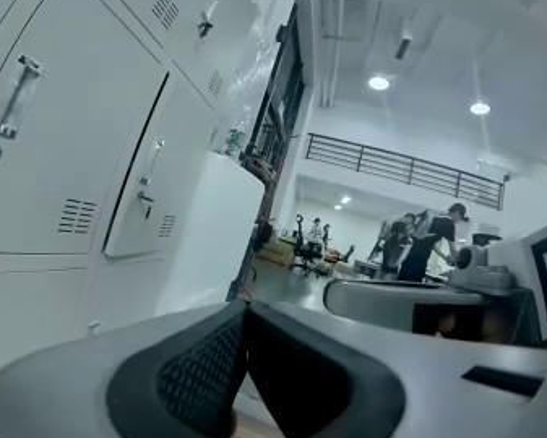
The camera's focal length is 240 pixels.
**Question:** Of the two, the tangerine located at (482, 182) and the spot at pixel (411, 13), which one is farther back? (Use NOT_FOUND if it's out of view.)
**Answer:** NOT_FOUND

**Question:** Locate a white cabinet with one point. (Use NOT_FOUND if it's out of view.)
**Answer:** (211, 234)

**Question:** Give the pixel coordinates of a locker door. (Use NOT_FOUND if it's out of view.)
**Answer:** (140, 174)

